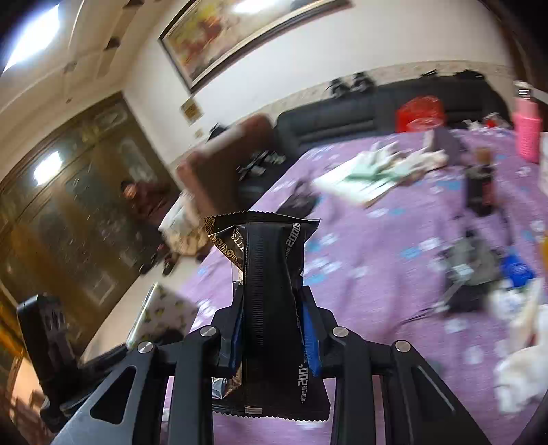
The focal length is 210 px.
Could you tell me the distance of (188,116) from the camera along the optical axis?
2179 millimetres

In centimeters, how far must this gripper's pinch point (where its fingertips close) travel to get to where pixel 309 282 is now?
14.3

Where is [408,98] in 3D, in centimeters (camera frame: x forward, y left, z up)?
(88.9, -86.4, 86.9)

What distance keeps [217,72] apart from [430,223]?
2.268m

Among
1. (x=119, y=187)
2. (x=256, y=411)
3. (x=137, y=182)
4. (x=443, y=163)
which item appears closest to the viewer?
(x=256, y=411)

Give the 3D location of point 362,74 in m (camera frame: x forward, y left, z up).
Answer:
(1.064, -0.657, 1.156)

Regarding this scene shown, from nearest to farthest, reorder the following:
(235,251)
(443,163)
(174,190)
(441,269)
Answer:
(235,251)
(441,269)
(443,163)
(174,190)

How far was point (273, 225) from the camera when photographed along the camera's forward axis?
0.420 feet

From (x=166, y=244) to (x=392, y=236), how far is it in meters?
2.482

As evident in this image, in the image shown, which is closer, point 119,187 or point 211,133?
point 211,133

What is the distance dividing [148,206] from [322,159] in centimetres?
227.4

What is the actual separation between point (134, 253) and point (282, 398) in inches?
128.06

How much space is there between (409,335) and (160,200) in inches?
102.60

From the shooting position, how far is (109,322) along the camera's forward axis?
200.1 cm

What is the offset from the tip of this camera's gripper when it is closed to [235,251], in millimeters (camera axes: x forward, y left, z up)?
(1, 23, 27)

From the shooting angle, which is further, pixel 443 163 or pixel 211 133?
pixel 211 133

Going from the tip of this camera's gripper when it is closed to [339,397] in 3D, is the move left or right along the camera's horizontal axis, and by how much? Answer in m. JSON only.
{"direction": "right", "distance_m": 0.020}

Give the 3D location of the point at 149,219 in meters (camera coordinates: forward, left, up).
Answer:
(2.192, 1.425, 0.196)

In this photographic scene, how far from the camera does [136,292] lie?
2.288 metres

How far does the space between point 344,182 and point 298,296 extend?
0.348 metres

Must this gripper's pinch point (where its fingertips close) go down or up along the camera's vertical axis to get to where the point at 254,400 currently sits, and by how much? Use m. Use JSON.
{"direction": "down", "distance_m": 0.037}

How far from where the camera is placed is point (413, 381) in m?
0.045

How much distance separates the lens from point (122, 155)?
2.429m

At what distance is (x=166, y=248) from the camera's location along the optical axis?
232.5 centimetres

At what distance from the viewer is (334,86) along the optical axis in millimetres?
1211

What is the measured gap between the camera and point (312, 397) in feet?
0.241

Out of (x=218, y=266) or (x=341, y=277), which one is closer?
(x=341, y=277)
